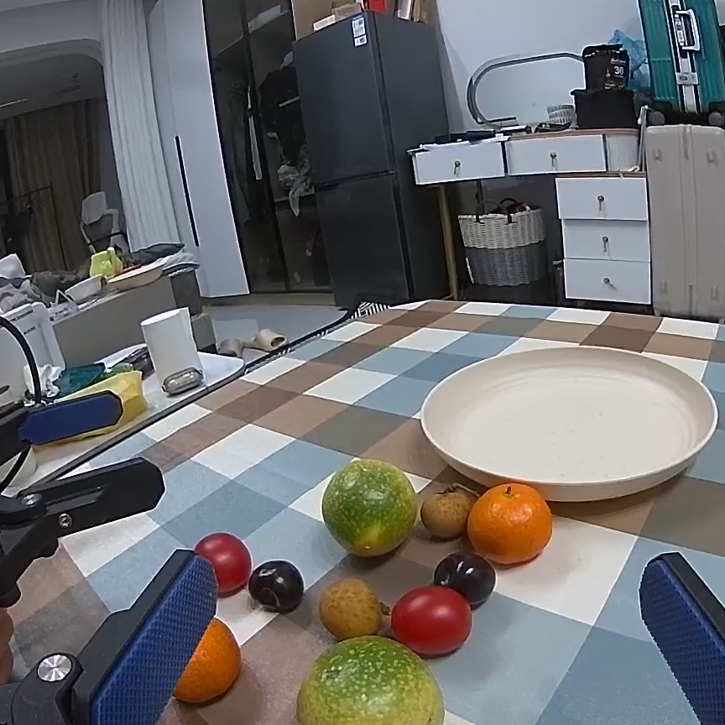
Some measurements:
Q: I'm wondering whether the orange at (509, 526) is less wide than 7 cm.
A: yes
